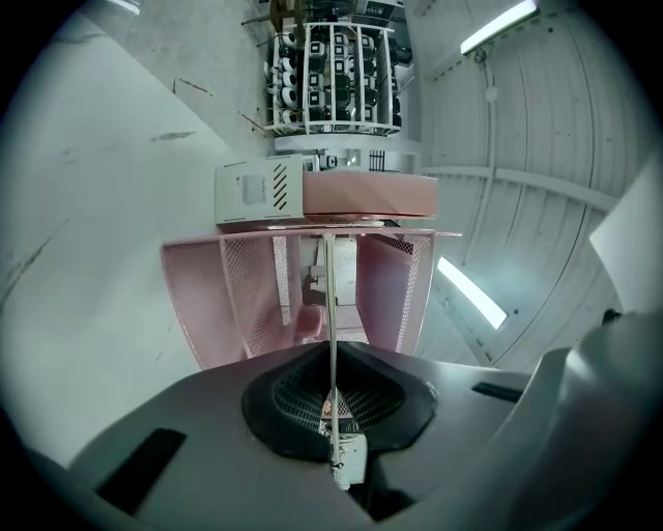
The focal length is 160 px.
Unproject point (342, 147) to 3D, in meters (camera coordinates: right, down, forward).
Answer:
(0.177, -2.058, 2.388)

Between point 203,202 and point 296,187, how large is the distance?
0.125 m

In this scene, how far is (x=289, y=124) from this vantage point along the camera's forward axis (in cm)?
183.3

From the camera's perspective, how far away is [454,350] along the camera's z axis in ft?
6.374

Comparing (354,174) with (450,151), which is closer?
(354,174)

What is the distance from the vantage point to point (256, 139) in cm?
161.7

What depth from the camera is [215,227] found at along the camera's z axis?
19.0 cm

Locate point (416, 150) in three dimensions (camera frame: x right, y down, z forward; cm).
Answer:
(159.0, -213.4, 235.2)

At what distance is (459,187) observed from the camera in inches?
73.04

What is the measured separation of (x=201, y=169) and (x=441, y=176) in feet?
10.675

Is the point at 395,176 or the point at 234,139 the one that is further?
the point at 234,139

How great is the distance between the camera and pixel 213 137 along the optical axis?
150mm

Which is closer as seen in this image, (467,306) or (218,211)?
(218,211)

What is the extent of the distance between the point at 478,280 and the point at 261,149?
3513mm

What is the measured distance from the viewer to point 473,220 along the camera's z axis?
1.680 m

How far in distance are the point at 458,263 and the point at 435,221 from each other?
37.44 inches

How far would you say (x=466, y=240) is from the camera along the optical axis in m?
1.844
